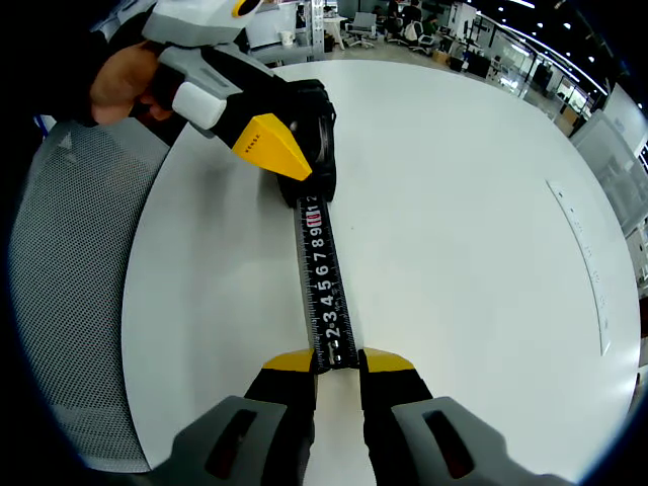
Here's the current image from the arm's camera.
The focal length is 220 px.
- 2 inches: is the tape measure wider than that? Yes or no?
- no
